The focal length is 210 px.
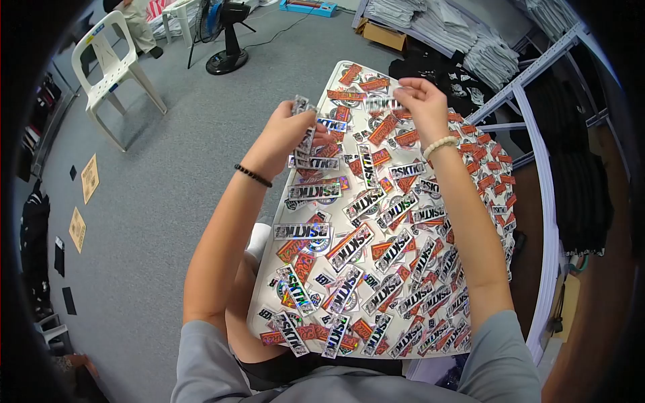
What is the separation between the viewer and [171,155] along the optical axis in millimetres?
753

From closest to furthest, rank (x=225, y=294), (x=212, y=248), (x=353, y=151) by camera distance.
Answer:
1. (x=212, y=248)
2. (x=225, y=294)
3. (x=353, y=151)

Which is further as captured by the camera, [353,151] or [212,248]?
[353,151]

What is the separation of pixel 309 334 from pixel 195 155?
89.4cm

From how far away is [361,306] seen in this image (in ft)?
0.985

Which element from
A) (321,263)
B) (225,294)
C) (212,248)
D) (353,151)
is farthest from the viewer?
(353,151)

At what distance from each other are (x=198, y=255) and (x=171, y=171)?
83.6 cm

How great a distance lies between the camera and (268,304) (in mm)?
276

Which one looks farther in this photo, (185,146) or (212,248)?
(185,146)

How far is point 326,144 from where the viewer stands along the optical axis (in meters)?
0.339

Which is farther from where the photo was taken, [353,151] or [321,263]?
[353,151]

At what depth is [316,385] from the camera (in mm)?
206

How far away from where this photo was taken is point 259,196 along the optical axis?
0.761 ft

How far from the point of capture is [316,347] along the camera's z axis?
0.277m

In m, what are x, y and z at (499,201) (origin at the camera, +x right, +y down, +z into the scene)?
(0.456, -0.029, 0.412)

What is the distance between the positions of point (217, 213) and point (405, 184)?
30.8 centimetres

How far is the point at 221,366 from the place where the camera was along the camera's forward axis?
0.153 m

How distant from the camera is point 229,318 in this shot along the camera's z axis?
306mm

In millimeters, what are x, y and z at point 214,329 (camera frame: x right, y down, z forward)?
(-137, 139, 187)

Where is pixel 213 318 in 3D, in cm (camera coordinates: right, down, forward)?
(-14.7, 13.6, 20.6)

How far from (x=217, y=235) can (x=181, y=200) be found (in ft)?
2.452

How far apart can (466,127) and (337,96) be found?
0.350m

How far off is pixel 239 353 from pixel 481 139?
783mm
